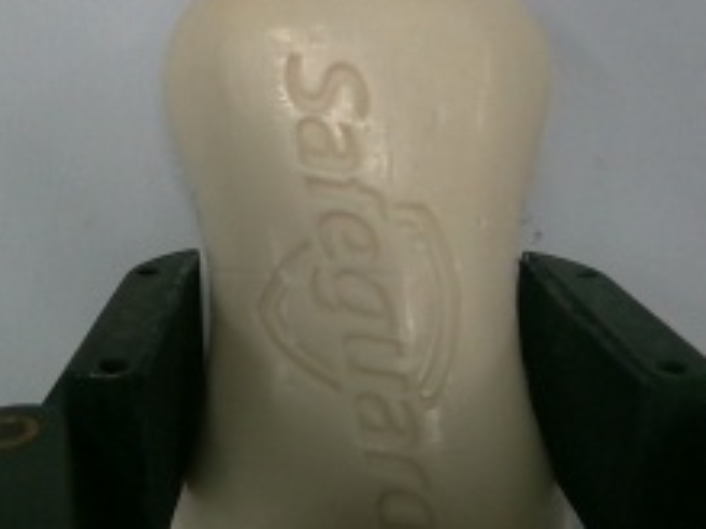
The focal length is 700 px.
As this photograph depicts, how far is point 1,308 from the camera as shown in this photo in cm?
10.5

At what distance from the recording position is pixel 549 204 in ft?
0.369

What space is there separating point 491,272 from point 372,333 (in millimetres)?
17

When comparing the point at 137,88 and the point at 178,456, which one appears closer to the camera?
the point at 178,456

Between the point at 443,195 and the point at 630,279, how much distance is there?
0.047 m

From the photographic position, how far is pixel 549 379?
8.4 centimetres

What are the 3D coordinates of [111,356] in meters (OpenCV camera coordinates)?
(-0.024, 0.009, 0.068)

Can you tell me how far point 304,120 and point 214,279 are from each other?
22mm

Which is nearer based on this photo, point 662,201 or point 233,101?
point 233,101

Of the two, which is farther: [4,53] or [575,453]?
[4,53]

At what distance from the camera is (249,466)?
0.255ft

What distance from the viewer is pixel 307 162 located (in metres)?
0.078

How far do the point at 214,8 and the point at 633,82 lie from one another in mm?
69

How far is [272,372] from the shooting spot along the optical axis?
78mm

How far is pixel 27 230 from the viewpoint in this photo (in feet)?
0.348

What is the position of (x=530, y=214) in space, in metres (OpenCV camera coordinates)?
(0.028, -0.008, 0.112)

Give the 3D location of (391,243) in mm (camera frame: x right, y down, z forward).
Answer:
(4, -2, 79)

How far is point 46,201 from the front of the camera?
10.7cm

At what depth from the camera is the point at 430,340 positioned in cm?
7.8

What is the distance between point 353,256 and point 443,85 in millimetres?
22

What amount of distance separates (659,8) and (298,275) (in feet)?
0.260
